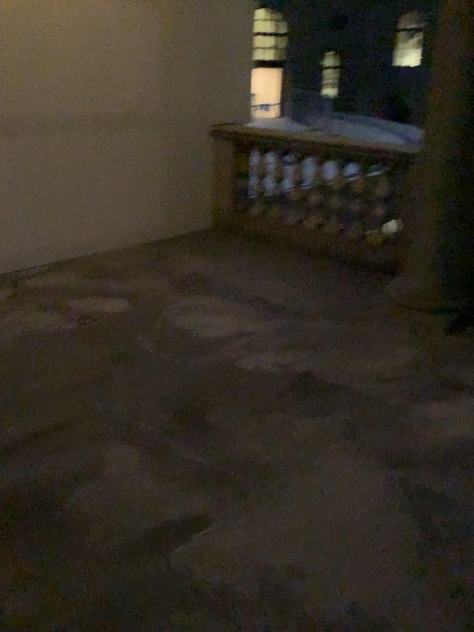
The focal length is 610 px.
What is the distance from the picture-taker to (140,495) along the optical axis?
236 centimetres

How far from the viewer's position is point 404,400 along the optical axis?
3.10 metres

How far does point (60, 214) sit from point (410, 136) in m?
2.77

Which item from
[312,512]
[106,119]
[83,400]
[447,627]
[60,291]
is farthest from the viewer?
[106,119]

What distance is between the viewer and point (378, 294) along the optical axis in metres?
4.40

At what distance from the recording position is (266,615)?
1837mm

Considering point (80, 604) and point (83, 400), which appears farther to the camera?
point (83, 400)

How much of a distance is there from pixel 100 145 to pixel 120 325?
1.86 metres

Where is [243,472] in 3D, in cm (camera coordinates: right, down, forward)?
(3, 65, 252)

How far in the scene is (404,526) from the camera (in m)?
2.24

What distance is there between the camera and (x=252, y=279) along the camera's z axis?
4.69 meters

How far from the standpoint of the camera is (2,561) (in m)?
2.02

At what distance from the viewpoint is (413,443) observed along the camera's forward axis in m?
2.74

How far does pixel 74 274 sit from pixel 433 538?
3.48 metres

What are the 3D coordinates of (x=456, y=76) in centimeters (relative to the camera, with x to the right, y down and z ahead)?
(129, -141, 356)

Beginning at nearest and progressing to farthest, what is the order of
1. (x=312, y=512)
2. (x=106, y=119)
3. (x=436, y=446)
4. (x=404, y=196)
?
(x=312, y=512), (x=436, y=446), (x=404, y=196), (x=106, y=119)

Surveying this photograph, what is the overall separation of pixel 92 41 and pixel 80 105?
0.48m

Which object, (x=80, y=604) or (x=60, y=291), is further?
(x=60, y=291)

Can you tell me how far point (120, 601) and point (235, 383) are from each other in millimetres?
1478

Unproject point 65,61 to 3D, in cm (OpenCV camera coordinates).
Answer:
(-129, -192, 464)

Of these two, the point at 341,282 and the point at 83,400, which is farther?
the point at 341,282

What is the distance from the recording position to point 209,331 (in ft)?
12.5

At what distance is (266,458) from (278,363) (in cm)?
90
